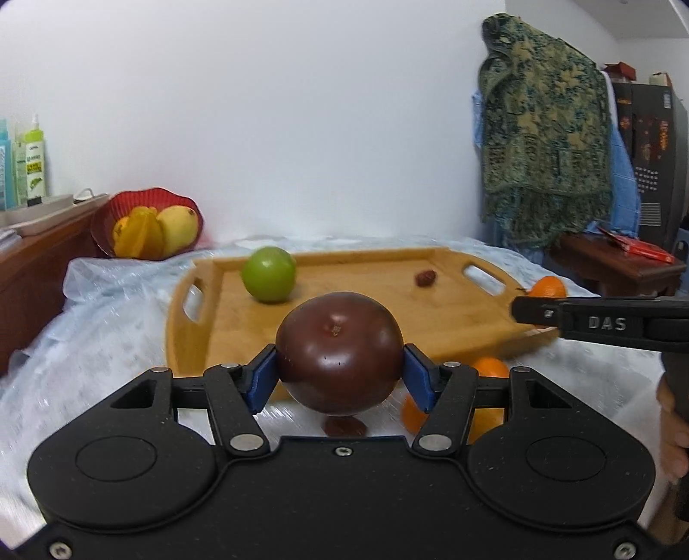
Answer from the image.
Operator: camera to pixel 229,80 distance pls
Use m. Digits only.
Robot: 0.576
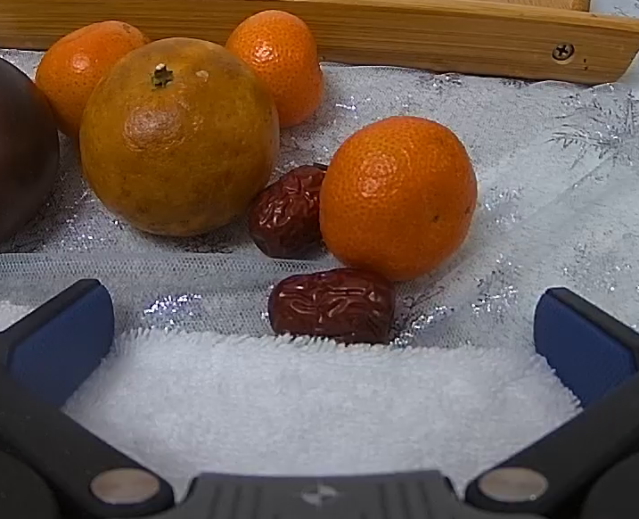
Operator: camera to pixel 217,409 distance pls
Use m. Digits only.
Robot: 0.127
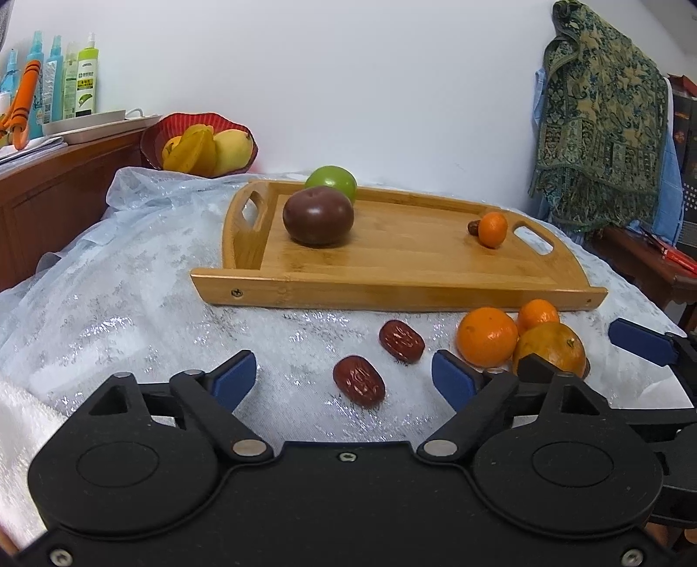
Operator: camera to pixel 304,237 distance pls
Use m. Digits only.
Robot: 0.283
